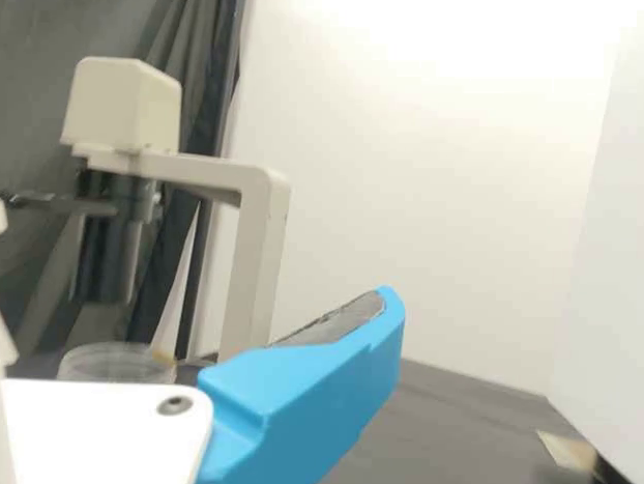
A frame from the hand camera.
Along the camera's viewing axis, the surface at [270, 119] is 46.9in out.
Along the camera's viewing axis, the surface at [474, 411] is 23.0in out.
Along the camera's viewing axis, the surface at [584, 272] is 21.3in out.
Along the camera's viewing axis, the surface at [330, 253] is 44.0in out.
Along the camera's viewing axis, the surface at [163, 321] is 50.4in out.
